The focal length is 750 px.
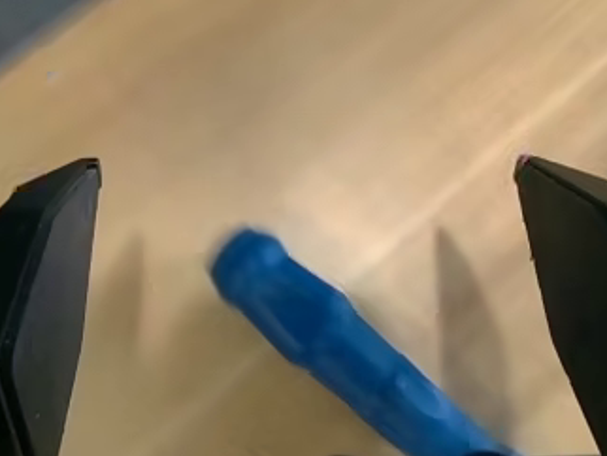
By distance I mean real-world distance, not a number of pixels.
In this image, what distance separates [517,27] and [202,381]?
0.378 ft

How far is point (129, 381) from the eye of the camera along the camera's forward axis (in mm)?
179

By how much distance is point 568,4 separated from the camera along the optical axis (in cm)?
18.2

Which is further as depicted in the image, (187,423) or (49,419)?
(187,423)

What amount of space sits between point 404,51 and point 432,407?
8.5cm

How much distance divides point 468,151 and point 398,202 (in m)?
0.02

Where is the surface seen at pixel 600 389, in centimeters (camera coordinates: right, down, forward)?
(4.1, 2.2, 10.5)

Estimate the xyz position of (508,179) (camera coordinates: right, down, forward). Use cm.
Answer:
(4.9, -1.2, 18.0)

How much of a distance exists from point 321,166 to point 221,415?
6.3cm

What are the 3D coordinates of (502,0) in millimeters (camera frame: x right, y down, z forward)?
(50, -57, 183)

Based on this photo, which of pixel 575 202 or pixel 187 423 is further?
pixel 187 423

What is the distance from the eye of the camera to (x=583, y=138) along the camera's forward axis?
180mm

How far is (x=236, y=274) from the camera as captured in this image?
0.522 ft

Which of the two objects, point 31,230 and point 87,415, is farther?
point 87,415

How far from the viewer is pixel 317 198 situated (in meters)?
0.18

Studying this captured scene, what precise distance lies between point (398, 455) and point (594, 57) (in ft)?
0.35

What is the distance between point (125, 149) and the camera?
0.18 meters

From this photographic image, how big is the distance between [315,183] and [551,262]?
7.2cm

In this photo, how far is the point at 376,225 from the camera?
0.18m

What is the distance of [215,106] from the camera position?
0.18 m

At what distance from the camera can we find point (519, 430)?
17.3 cm
